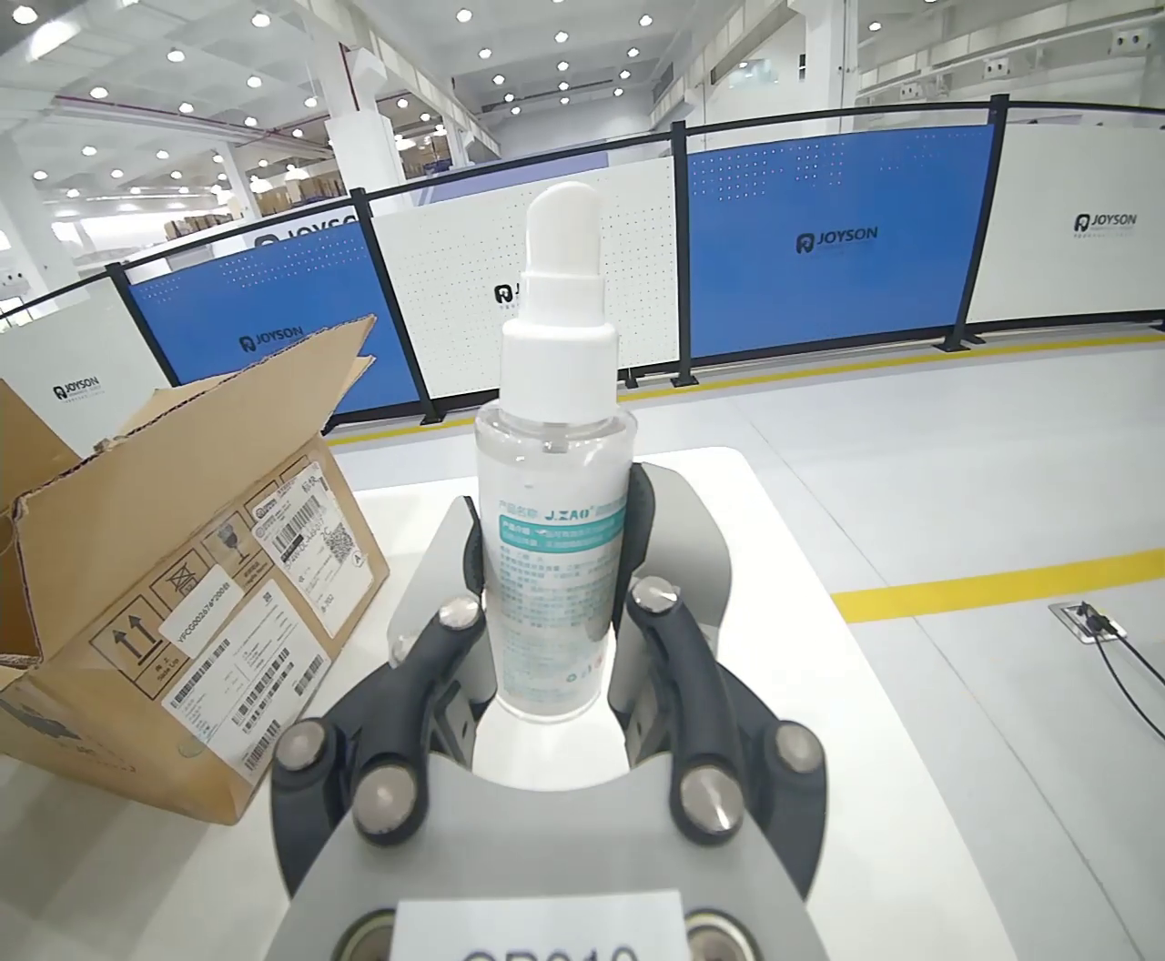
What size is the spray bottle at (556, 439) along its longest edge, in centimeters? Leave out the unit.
13.2

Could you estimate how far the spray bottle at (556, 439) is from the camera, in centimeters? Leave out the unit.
9.3

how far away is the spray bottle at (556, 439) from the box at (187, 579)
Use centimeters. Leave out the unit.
27.1

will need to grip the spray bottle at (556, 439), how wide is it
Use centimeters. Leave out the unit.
3.5

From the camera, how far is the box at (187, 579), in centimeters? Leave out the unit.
24.1

